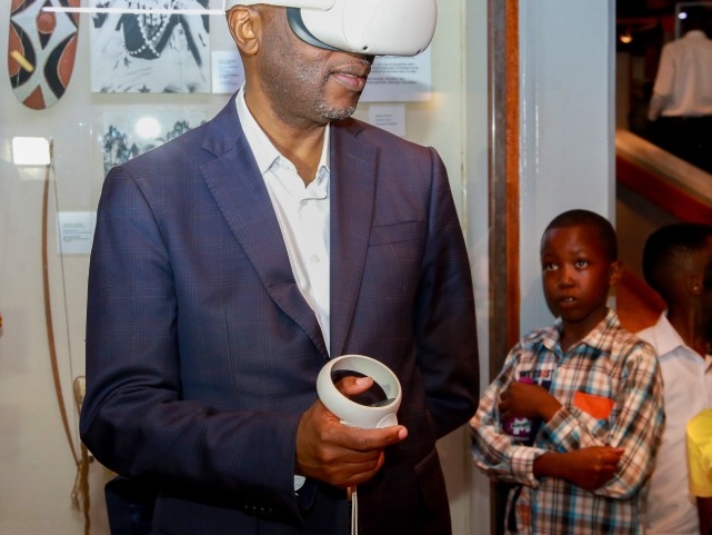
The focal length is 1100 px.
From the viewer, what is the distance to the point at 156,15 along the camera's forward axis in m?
2.99

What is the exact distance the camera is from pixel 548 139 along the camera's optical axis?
3.10m

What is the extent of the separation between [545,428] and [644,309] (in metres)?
3.44

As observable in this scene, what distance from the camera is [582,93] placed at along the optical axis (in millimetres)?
3103

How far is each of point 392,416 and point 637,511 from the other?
130 cm

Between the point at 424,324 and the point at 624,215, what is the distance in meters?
5.81

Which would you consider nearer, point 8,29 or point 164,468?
point 164,468

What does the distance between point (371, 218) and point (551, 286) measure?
1048 mm

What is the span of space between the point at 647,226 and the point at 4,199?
5119 millimetres

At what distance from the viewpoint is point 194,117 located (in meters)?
3.03

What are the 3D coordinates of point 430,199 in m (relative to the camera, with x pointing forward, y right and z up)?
(1.93, 0.13, 0.12)

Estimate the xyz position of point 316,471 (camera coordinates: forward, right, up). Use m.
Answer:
(1.53, -0.06, -0.28)

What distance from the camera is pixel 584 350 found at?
2693 millimetres

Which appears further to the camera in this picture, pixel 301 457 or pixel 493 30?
pixel 493 30

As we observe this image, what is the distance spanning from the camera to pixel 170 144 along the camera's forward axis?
5.94 feet

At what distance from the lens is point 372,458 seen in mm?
1527

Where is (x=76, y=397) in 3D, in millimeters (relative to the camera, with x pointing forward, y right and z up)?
(3021, -768, -357)

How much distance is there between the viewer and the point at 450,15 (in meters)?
3.14

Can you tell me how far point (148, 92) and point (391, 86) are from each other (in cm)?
68

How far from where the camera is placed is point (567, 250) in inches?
108

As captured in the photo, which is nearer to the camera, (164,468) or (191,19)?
(164,468)
